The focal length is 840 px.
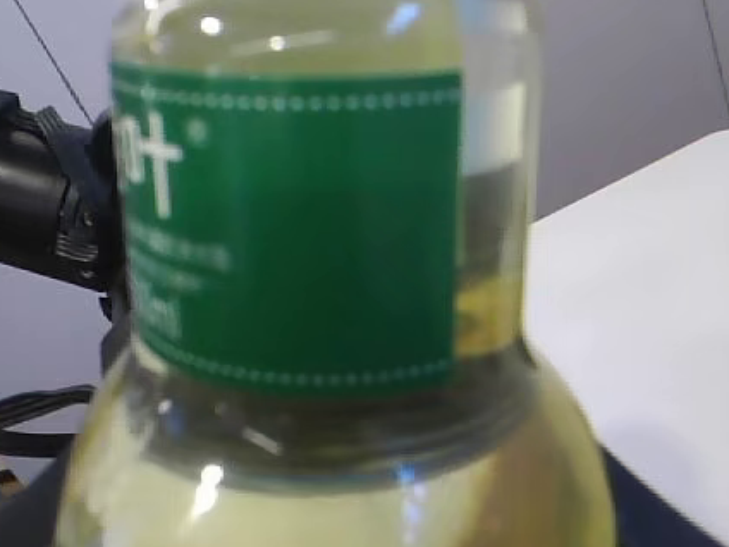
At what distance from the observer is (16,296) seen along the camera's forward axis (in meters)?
1.186

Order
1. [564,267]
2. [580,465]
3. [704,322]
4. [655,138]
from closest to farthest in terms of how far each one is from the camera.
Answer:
[580,465], [704,322], [564,267], [655,138]

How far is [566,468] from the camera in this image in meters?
0.098

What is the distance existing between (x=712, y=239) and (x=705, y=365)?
15.5cm

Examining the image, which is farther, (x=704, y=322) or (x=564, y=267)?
(x=564, y=267)

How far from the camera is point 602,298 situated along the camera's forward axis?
71.7 centimetres

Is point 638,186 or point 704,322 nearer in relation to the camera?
point 704,322

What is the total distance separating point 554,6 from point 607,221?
0.466m

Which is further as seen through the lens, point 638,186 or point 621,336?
point 638,186

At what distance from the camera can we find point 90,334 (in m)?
1.239

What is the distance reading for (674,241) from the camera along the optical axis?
29.08 inches

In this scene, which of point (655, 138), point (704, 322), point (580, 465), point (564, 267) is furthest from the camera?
point (655, 138)

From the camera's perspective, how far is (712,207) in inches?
29.88

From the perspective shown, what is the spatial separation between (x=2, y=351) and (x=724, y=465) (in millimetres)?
1012

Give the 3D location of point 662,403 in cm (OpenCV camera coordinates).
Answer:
(20.4, 8.9, 59.2)

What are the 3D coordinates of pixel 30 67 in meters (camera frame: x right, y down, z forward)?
(-0.431, -0.265, 1.072)

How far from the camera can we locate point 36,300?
1195 mm

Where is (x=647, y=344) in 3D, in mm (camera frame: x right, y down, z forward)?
(213, 53, 647)

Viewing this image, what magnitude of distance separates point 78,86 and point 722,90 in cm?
93.2

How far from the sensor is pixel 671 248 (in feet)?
2.408

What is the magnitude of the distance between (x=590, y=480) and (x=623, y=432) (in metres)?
0.519

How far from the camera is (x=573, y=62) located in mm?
1193

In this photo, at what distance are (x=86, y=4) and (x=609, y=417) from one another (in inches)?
32.24
